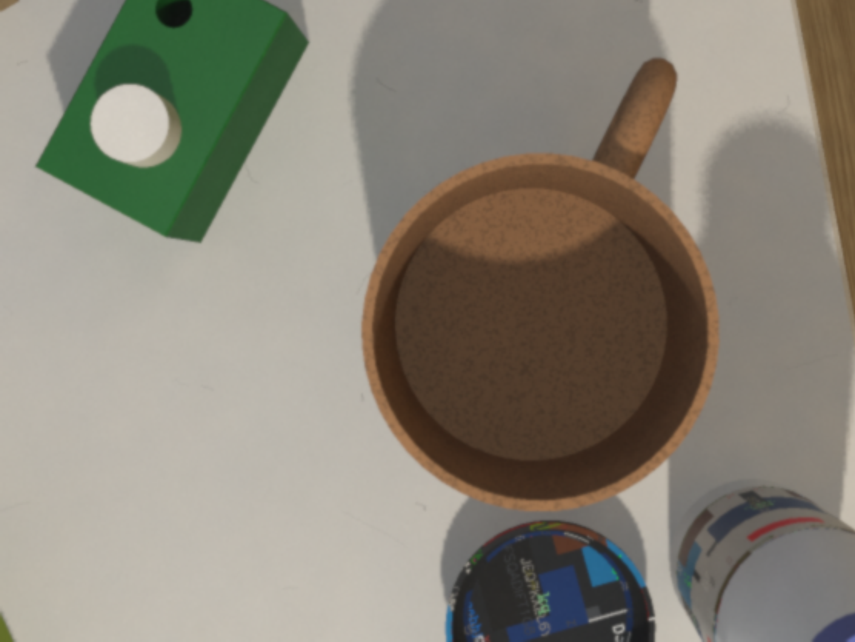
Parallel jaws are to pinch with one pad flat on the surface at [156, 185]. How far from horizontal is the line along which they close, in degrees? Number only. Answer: 90
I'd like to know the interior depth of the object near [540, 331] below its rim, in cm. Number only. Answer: 7.4
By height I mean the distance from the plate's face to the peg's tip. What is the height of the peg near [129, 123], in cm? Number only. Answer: 1.4
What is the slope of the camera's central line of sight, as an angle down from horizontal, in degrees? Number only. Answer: 87
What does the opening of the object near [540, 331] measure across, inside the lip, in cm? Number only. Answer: 7.6
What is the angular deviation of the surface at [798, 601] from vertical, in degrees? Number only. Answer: 21
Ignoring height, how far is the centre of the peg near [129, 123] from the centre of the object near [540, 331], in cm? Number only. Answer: 11.1
